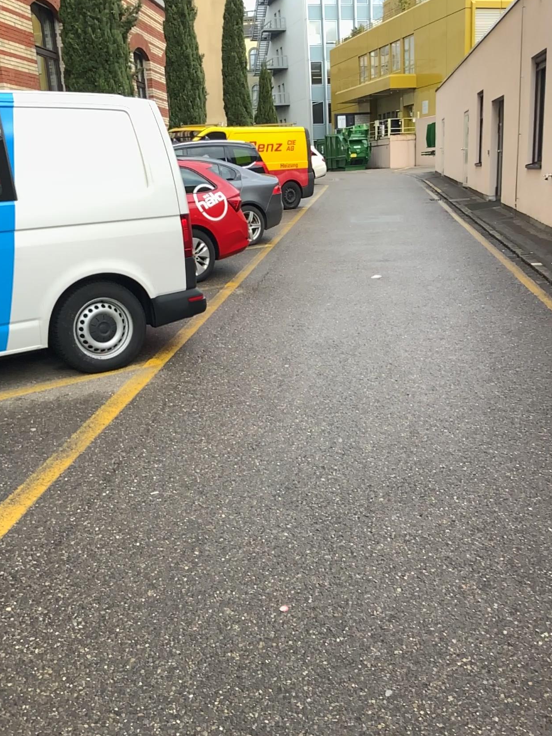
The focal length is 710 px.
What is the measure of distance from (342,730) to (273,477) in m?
1.56

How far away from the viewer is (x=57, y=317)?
479 cm

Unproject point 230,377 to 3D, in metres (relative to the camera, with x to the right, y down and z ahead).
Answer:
(-0.30, 0.06, 4.72)

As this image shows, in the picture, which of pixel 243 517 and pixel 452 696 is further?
pixel 243 517

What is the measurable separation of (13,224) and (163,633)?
3.12m

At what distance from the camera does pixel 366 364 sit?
485cm

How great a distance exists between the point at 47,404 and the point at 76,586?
82.3 inches

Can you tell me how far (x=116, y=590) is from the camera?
8.38ft

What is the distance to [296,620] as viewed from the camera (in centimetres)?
237

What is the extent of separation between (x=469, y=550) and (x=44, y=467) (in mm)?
2111

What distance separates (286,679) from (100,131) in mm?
3981

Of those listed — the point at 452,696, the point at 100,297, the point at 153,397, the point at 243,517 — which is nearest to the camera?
the point at 452,696

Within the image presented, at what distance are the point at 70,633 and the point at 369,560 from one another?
3.62 feet

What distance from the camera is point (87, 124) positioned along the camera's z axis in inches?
190

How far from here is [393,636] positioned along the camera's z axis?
7.40 ft

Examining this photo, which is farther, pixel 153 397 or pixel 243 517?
pixel 153 397

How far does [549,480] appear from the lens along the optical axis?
3.27 m

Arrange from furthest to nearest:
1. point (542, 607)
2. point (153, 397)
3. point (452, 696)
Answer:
point (153, 397) > point (542, 607) > point (452, 696)

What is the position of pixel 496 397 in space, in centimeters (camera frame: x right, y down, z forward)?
(134, 18, 430)

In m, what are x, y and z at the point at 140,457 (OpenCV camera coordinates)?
(-0.70, 0.46, 3.65)

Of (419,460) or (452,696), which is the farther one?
(419,460)

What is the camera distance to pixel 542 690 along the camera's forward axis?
2013 mm

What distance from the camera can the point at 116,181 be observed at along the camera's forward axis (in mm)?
5005
